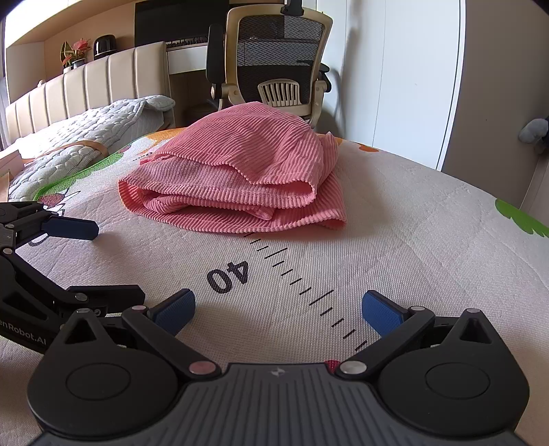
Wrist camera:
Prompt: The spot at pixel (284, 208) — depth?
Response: 194 mm

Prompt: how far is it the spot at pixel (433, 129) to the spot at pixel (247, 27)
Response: 756 mm

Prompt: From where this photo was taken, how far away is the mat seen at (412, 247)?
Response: 181 mm

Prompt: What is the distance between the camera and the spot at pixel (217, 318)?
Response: 137 mm

